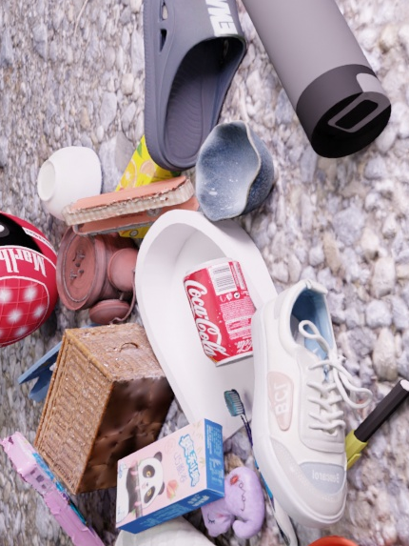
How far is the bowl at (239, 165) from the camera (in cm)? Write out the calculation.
Opposite edges: (234, 121), (234, 218)
Actual size: about 10.6 cm
Size in pixels = 218 - 121 = 97 px
Focal length: about 870 px
Depth = focal length * actual size / size in pixels = 870 * 10.6 / 97 = 95.1 cm
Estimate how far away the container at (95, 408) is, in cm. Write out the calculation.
Opposite edges: (102, 326), (102, 489)
Actual size: about 20.8 cm
Size in pixels = 489 - 326 = 163 px
Depth = focal length * actual size / size in pixels = 870 * 20.8 / 163 = 111.0 cm
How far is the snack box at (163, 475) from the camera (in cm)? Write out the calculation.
Opposite edges: (116, 501), (223, 455)
Actual size: about 13.4 cm
Size in pixels = sqrt((223 - 116)^2 + (501 - 455)^2) = 116 px
Depth = focal length * actual size / size in pixels = 870 * 13.4 / 116 = 100.5 cm
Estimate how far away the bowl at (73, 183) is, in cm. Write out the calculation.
Opposite edges: (62, 148), (62, 220)
Actual size: about 10.6 cm
Size in pixels = 220 - 148 = 72 px
Depth = focal length * actual size / size in pixels = 870 * 10.6 / 72 = 128.1 cm
